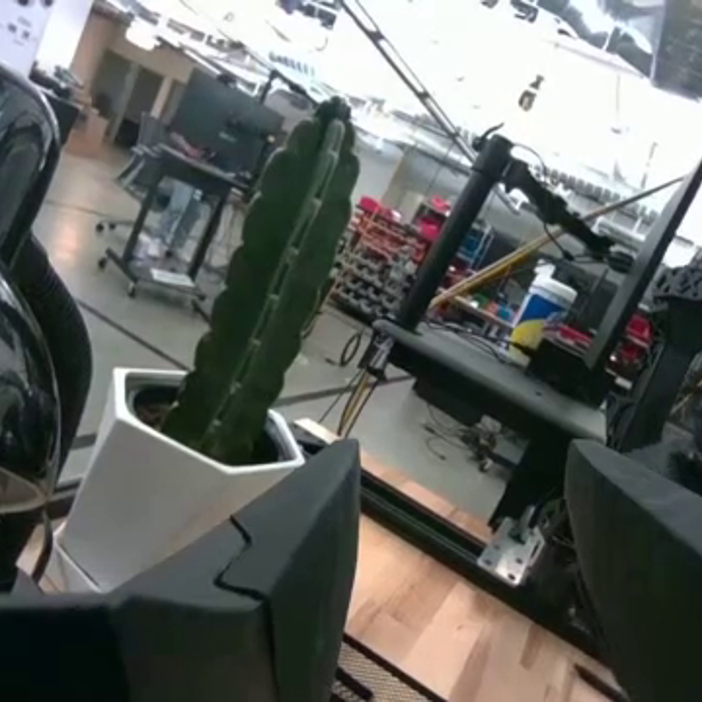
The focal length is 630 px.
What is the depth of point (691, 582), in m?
0.068
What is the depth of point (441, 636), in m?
0.563
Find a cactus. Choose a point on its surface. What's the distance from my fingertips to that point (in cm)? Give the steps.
Where the fingertips would meet: at (467, 468), depth ≈ 11.0 cm
Cactus: at (297, 217), depth ≈ 38.4 cm
Ahead = object depth − fingertip depth = 38.4 − 11.0 = 27.4 cm
Right of the fingertips ≈ -7.8 cm
Down from the fingertips ≈ -10.5 cm
Total distance = √(ahead² + right² + down²) = √(27.4² + (-7.8)² + (-10.5)²) = 30.4 cm
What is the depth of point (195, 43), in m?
4.485
